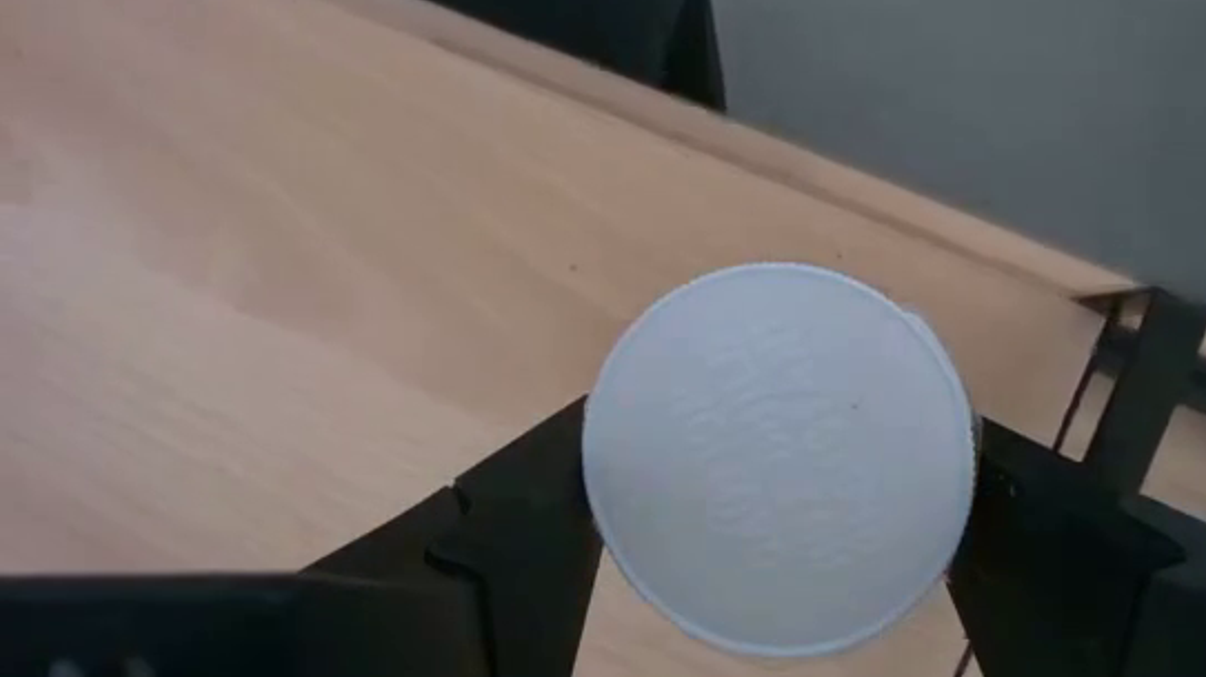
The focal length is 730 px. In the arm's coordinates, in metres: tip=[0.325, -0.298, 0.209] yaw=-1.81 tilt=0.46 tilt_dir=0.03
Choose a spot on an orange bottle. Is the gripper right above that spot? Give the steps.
Orange bottle: pixel (778, 458)
Going straight down, the gripper lands at: (771, 422)
Error right in the picture ≈ 0.001 m
Error up in the picture ≈ -0.002 m
Picture right, in the arm's axes = (cos(yaw), sin(yaw)) = (cos(-1.81), sin(-1.81)) = (-0.237, -0.972)
Picture up, in the arm's axes = (-sin(yaw), cos(yaw)) = (0.972, -0.237)
Move = error right × picture right + error up × picture up = 0.001 × (-0.237, -0.972) + (-0.002) × (0.972, -0.237) = (-0.002, 0.000) m
Goal = tip + move = (0.325, -0.298) + (-0.002, 0.000) = (0.323, -0.298) m
Length of the move = √((-0.002)² + 0.000²) = 0.002 m
Lined up (within 0.02 m)? 0.002 < 0.02, so yes
